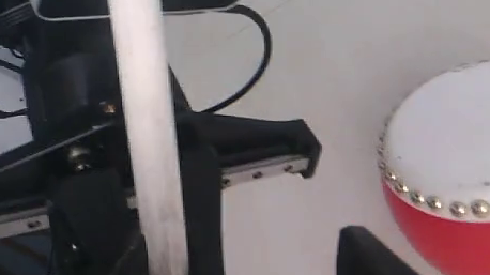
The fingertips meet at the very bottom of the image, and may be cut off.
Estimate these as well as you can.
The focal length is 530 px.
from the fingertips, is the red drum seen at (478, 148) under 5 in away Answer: No.
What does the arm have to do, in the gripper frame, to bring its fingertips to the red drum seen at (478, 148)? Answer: Right: 5.3 in, down: 1.6 in and forward: 6.6 in.
